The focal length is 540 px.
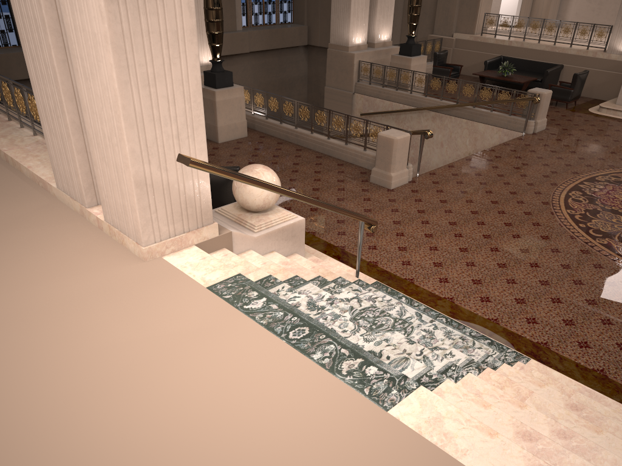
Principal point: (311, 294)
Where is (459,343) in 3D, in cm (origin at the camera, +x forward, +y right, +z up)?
(445, 124, -41)

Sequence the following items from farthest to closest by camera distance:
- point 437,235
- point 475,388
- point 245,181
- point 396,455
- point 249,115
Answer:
point 249,115
point 437,235
point 245,181
point 475,388
point 396,455

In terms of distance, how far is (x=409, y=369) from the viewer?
359 cm

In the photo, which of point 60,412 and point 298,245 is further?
point 298,245

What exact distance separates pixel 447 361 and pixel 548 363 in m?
1.64

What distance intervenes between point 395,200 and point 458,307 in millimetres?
2892

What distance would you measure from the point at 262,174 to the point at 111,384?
9.27ft

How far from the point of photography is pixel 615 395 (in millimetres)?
4627

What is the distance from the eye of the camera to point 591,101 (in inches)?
552

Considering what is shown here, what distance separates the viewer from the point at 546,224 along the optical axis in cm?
752

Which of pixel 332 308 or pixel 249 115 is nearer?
pixel 332 308

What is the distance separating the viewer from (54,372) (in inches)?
129

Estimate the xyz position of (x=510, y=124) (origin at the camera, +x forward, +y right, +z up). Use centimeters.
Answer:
(1151, 429, 367)

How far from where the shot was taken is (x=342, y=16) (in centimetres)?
1367

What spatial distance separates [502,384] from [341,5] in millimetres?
12598

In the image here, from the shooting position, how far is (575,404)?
12.7 feet

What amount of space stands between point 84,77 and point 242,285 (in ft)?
6.43

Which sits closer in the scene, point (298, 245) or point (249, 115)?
point (298, 245)

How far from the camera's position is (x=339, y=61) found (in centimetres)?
1419

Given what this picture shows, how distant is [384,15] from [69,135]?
1210cm

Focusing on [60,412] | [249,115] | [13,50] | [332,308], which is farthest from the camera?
[13,50]

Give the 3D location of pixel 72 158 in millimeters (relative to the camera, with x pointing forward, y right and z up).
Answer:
(4832, -2153, 1227)

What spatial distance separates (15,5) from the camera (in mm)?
4494
